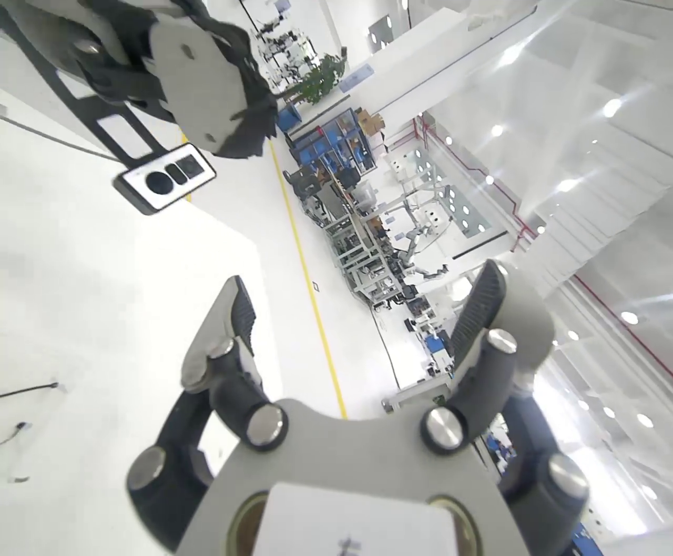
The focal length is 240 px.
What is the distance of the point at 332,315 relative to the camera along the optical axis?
298.7 cm

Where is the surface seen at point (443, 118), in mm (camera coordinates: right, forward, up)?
(2311, 6215, 3778)

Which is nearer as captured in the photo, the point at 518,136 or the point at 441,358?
the point at 518,136

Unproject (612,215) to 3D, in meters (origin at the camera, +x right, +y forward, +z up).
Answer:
(3.875, 3.549, 0.675)

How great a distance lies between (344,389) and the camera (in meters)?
2.321

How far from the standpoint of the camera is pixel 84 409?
0.855 ft

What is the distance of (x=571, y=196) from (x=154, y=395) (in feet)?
18.570

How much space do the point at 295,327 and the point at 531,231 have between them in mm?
5921

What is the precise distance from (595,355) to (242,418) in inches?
298.99

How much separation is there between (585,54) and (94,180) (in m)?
5.610

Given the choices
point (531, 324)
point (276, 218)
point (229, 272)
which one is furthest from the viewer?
point (276, 218)

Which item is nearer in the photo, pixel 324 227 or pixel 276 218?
pixel 276 218

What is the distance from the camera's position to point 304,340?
2.108 meters

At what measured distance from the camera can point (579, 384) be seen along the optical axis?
18.384 ft

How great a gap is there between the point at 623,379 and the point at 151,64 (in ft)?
24.933

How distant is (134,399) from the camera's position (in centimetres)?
30.6

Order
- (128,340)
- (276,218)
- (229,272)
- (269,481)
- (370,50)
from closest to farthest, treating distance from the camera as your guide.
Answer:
(269,481) → (128,340) → (229,272) → (276,218) → (370,50)

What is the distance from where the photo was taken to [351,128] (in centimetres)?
481.6

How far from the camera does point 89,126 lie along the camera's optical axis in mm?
175

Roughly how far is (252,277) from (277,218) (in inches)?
92.89

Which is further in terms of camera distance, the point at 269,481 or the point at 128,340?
the point at 128,340

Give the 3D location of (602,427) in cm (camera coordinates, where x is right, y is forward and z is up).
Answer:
(558.0, 528.3, -378.4)

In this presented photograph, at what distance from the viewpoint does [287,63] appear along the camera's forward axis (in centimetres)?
545.6
